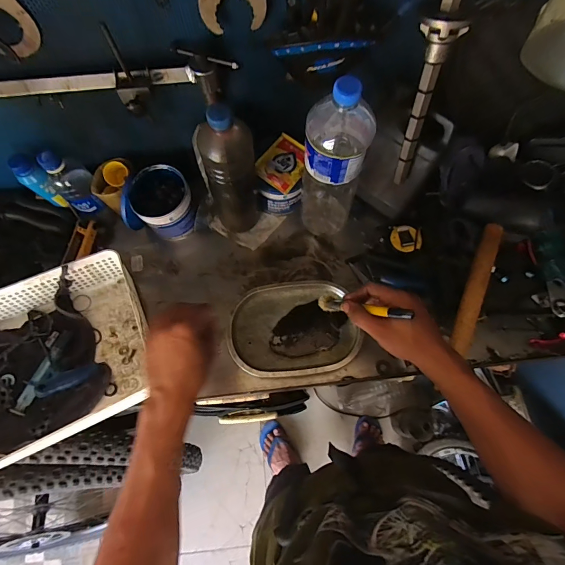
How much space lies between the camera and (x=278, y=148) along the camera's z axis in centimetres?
61.2

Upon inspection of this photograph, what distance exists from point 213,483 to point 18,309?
1.02 metres

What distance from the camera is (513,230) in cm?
56.6

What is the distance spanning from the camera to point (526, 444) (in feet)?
1.24

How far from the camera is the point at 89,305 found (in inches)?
24.60

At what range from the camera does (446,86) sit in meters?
0.51

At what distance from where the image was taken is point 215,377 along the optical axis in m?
0.64

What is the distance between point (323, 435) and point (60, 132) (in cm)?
123.2

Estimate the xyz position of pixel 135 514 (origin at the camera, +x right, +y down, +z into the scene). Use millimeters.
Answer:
(-146, 230, 352)

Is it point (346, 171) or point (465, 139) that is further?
point (465, 139)

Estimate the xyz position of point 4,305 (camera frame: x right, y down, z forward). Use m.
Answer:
(-0.453, 0.038, 0.577)

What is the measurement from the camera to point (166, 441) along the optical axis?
15.11 inches

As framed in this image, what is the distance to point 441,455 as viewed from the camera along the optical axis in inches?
43.10

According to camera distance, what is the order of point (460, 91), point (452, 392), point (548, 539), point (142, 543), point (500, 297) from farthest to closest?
1. point (500, 297)
2. point (460, 91)
3. point (452, 392)
4. point (142, 543)
5. point (548, 539)

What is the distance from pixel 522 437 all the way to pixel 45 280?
685mm

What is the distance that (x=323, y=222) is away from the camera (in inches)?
26.18

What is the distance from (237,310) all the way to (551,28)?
49.7 cm

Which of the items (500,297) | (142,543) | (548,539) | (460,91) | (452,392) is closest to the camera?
(548,539)

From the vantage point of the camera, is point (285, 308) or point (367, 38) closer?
point (367, 38)

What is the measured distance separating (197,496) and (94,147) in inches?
48.94

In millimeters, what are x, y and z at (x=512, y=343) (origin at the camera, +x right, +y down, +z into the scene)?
(380, 100, 585)

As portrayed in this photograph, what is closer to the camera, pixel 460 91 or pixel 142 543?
pixel 142 543

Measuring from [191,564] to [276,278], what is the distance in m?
1.19
